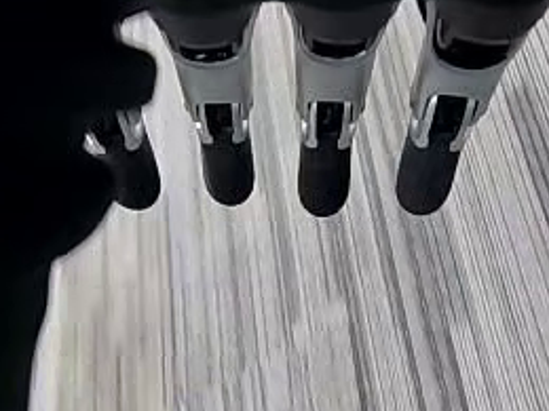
between the point at [207, 106] and the point at [85, 159] which is further from camera
A: the point at [207, 106] B: the point at [85, 159]
-> A
How far is the point at [68, 230] from me, looking through this camera?
A: 0.06 m B: 0.08 m C: 0.04 m
-> A
What's the z-distance of the point at [366, 64] from the camera?
A: 0.15 m B: 0.30 m
-> A
Depth of the point at [328, 41] from the viewer?
A: 0.14 m B: 0.19 m
-> A
Please compute the straight-line distance between the point at [207, 106] and the point at [85, 159].
A: 0.36 m B: 0.09 m C: 0.18 m
-> B
